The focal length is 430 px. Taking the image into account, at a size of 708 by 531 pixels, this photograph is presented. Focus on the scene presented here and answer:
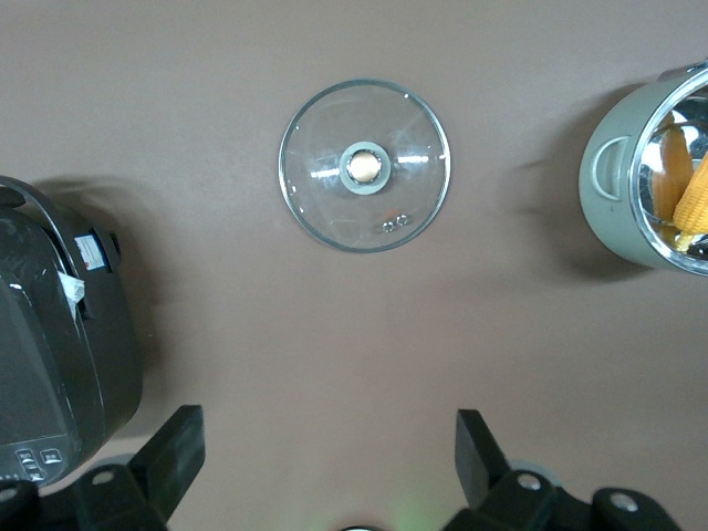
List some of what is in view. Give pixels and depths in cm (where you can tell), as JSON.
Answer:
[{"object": "corn", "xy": [696, 191]}, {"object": "pot", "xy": [647, 183]}, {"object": "lid", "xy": [364, 166], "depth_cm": 57.0}]

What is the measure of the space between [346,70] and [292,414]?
0.52 metres

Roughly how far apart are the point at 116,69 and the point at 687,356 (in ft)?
3.06

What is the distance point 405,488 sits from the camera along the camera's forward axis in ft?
2.29

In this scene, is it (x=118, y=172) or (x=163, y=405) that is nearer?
(x=118, y=172)

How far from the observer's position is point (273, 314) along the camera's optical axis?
0.65m

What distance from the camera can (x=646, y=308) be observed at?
0.63 metres

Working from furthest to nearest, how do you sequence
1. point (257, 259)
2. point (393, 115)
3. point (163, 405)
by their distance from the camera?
1. point (163, 405)
2. point (257, 259)
3. point (393, 115)

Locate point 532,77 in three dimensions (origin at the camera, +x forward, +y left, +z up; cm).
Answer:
(58.1, -23.9, 26.2)

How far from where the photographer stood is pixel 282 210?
0.62 meters

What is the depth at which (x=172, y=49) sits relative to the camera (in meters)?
0.58

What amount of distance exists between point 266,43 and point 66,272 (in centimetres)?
38.7

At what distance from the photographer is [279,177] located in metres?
0.61

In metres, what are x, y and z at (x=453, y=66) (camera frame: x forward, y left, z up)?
(0.580, -0.130, 0.277)

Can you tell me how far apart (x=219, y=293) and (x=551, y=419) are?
0.55 metres

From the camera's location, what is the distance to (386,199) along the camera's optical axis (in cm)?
61.3

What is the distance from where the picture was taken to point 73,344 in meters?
0.49

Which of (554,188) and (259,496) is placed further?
(259,496)
